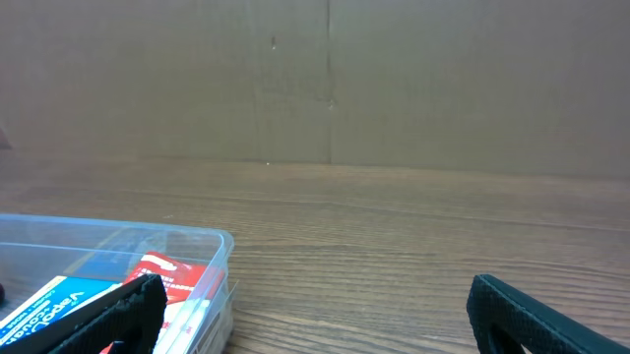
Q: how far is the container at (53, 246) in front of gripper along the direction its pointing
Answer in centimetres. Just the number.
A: 18.6
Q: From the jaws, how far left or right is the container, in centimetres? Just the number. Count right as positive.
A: -26.1
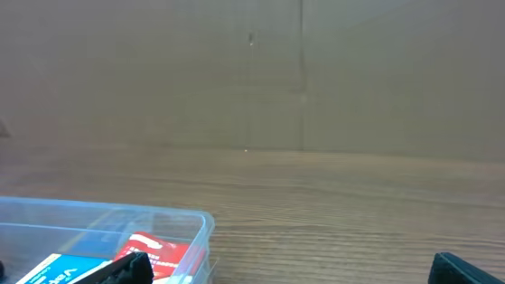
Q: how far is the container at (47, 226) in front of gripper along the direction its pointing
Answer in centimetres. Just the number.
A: 18.6
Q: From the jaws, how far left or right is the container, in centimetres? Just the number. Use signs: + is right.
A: -26.3
